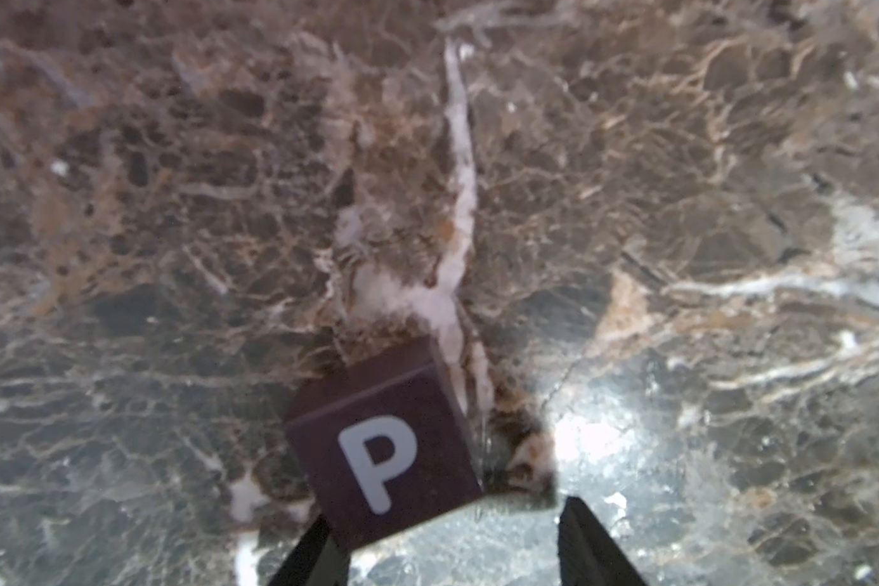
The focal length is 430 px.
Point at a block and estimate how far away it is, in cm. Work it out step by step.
Position in the image: (376, 431)
Endpoints: (307, 476), (461, 413)
Size in pixels = √((461 − 307)² + (476 − 413)²) = 166 px
Real size ≈ 3.0 cm
Distance from the camera = focal length × real size / size in pixels = 430 × 3.0 / 166 = 7.8 cm
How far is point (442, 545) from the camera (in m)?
0.101
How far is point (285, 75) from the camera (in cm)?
7.6
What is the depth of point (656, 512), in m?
0.104
